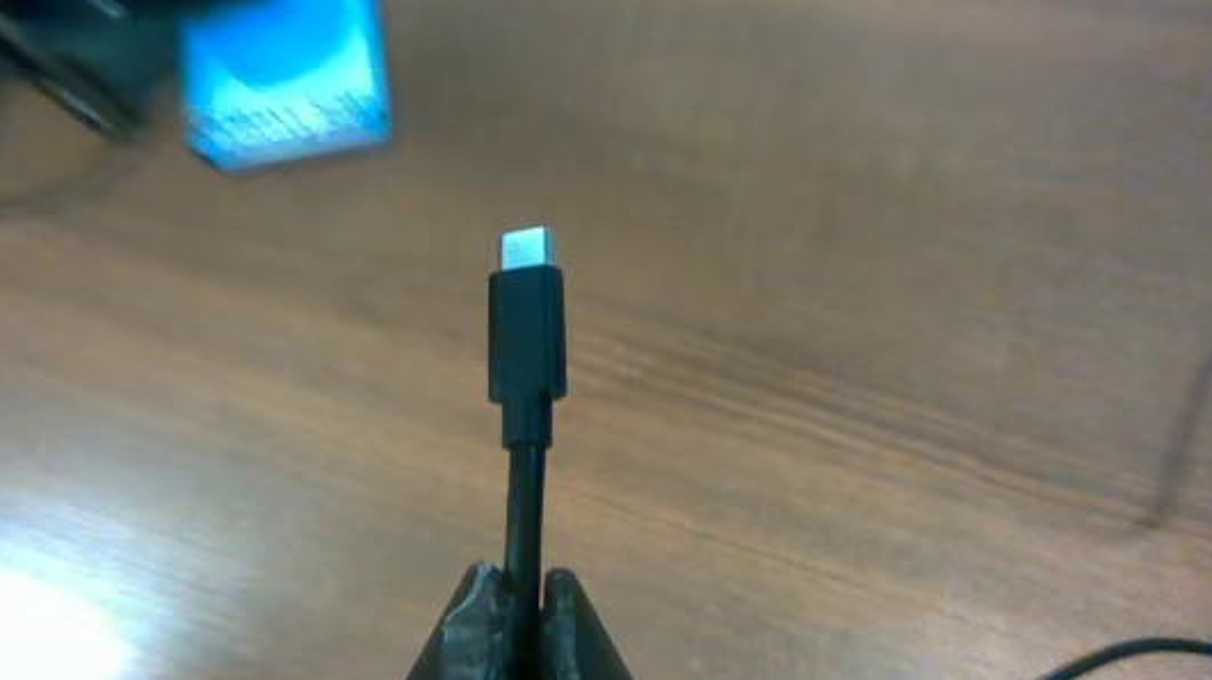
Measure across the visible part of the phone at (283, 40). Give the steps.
Physical size ~ 7.8 cm
Opposite edges: (184, 48), (382, 34)
Apparent size = sqrt((382 - 184)**2 + (48 - 34)**2) = 198 px
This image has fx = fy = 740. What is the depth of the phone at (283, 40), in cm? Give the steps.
Depth = focal length * physical size / apparent size = 740 * 7.8 / 198 = 29.2 cm
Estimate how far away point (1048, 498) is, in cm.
38.1
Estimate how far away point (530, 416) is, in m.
0.099
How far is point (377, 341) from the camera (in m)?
0.464
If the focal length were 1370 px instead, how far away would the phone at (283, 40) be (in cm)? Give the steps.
Depth = focal length * physical size / apparent size = 1370 * 7.8 / 198 = 54.0 cm
